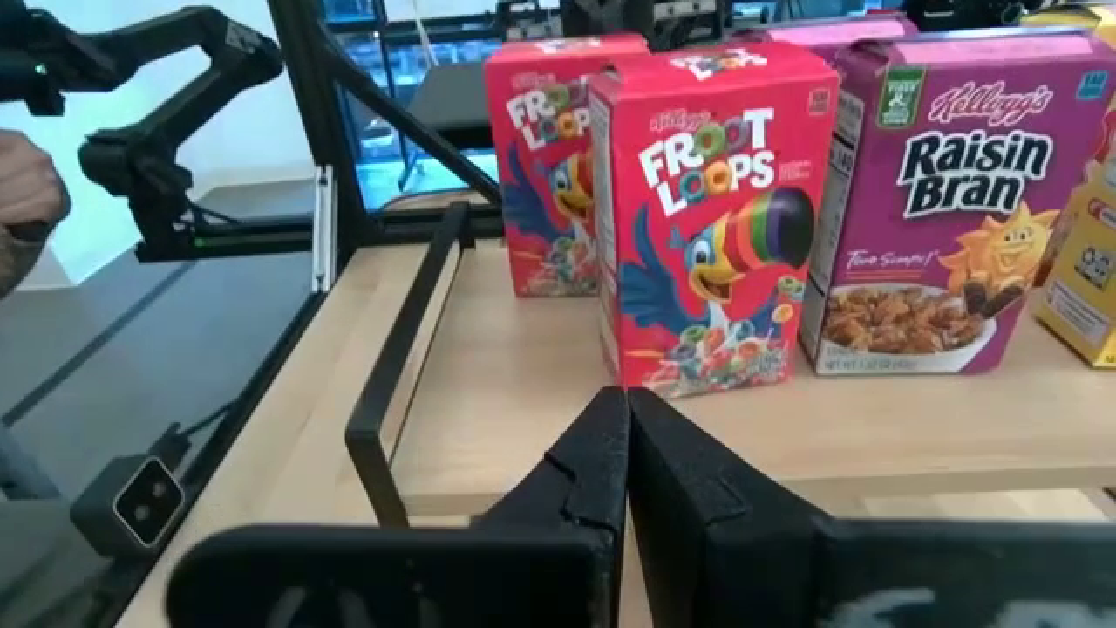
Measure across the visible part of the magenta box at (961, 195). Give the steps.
Real size ≈ 12.8 cm
Edges: (939, 373), (982, 34)
Apparent size = sqrt((982 - 939)^2 + (373 - 34)^2) = 342 px
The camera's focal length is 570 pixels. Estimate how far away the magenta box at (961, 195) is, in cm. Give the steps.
Distance = focal length * real size / apparent size = 570 * 12.8 / 342 = 21.3 cm
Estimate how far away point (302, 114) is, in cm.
67.6
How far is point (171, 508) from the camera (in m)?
0.374
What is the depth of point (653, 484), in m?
0.081
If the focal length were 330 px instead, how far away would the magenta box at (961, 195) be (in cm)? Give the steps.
Distance = focal length * real size / apparent size = 330 * 12.8 / 342 = 12.4 cm
